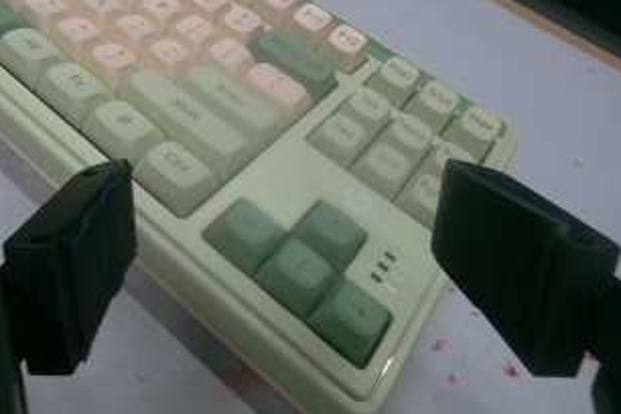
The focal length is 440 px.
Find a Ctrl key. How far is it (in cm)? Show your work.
Pixel: (173, 175)
Endpoints: (150, 152), (200, 202)
Span in the image = √((200 − 150)² + (202 − 152)²) = 71 px
Real span ≈ 2.2 cm
Depth = focal length × real span / span in the image = 440 × 2.2 / 71 = 13.6 cm
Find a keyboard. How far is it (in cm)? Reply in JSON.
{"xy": [124, 47], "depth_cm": 16.9}
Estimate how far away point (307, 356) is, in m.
0.115
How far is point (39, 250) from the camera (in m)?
0.064
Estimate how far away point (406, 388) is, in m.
0.140
